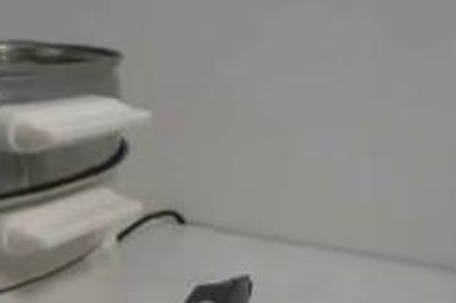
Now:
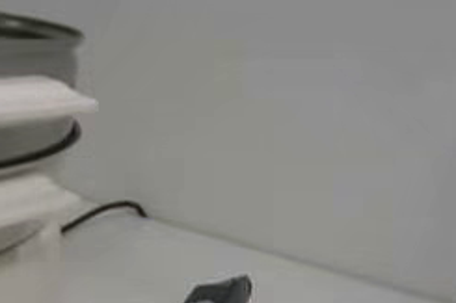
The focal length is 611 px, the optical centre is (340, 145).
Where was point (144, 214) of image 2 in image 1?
[183, 221]
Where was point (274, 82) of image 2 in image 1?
[297, 81]
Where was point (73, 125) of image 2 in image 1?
[121, 140]
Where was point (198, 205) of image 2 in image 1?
[234, 207]
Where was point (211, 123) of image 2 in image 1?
[239, 127]
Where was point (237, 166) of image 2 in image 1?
[268, 165]
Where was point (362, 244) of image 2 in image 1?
[397, 227]
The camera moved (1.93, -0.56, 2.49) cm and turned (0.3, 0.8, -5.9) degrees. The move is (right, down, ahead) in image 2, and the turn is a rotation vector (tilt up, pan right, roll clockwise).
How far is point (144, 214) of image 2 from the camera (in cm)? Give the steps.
In image 1: (183, 221)
Lens distortion: small
With the camera's turn undone = (183, 221) rotated by (-0.3, -0.8, 5.9) degrees = (167, 207)
Disparity in x = 167 − 144 = 23 px
Pixels from centre = 167 − 340 = -173 px
Depth = (focal length × move right − pixels from centre × move ahead) / disparity = (611 × 1.93 − (-173) × 2.49) / 23 = (1179.23 − (-430.77)) / 23 = 1610 / 23 = 70.0 cm
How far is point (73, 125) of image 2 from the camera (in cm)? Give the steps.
In image 1: (121, 140)
Lens distortion: small
With the camera's turn undone = (121, 140) rotated by (-0.3, -0.8, 5.9) degrees = (113, 120)
Disparity in x = 113 − 73 = 40 px
Pixels from centre = 113 − 340 = -227 px
Depth = (focal length × move right − pixels from centre × move ahead) / disparity = (611 × 1.93 − (-227) × 2.49) / 40 = (1179.23 − (-565.23)) / 40 = 1744.46 / 40 = 43.6 cm
